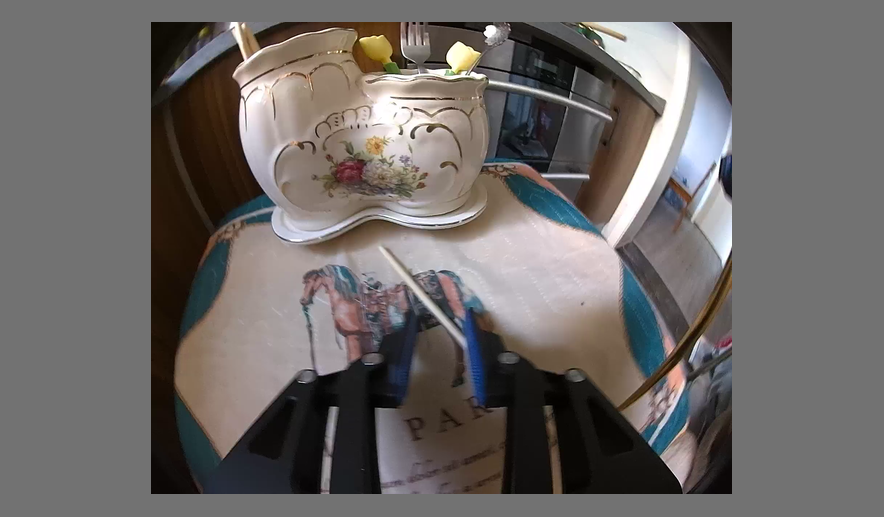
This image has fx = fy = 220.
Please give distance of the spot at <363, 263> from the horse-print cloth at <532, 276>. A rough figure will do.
Approx. 5 inches
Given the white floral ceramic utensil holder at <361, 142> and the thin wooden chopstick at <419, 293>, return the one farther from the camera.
The thin wooden chopstick
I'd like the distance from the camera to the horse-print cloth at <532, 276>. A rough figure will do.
Approx. 6 inches
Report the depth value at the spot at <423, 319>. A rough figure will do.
Approx. 5 inches
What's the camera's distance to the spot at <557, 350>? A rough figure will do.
Approx. 5 inches
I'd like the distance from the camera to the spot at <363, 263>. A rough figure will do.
Approx. 6 inches
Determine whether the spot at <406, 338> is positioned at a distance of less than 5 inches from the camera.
Yes
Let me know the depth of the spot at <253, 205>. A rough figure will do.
Approx. 7 inches
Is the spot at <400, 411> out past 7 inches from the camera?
No
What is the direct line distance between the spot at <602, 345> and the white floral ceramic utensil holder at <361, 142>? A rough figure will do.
Approx. 8 inches
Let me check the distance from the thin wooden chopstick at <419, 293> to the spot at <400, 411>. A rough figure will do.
Approx. 3 inches
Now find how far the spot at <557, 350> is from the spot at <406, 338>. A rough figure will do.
Approx. 4 inches
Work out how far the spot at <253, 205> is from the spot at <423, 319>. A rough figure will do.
Approx. 9 inches
